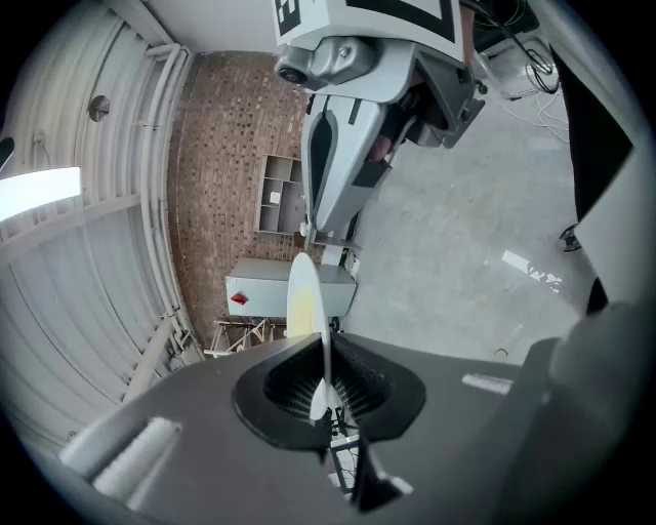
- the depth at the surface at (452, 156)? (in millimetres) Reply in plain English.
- The surface at (452, 156) appears at a camera distance of 770 millimetres.
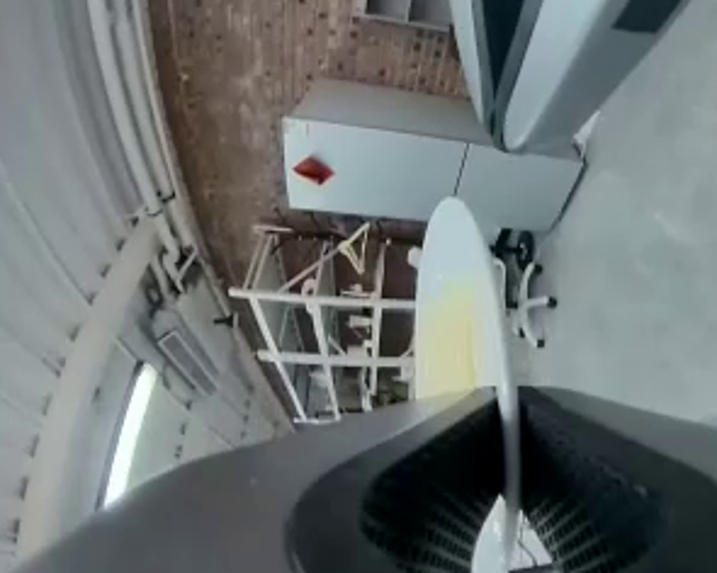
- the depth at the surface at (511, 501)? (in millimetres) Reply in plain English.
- The surface at (511, 501) appears at a camera distance of 102 millimetres.
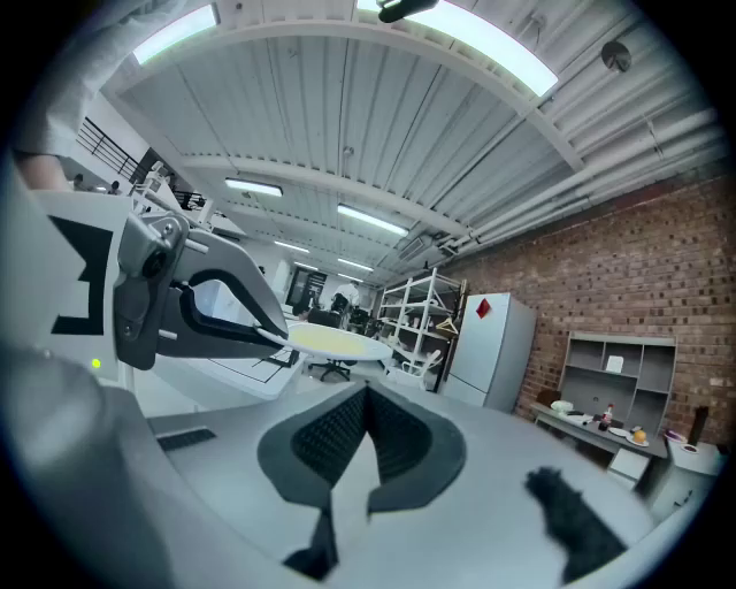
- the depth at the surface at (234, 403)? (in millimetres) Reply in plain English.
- The surface at (234, 403) appears at a camera distance of 335 millimetres.
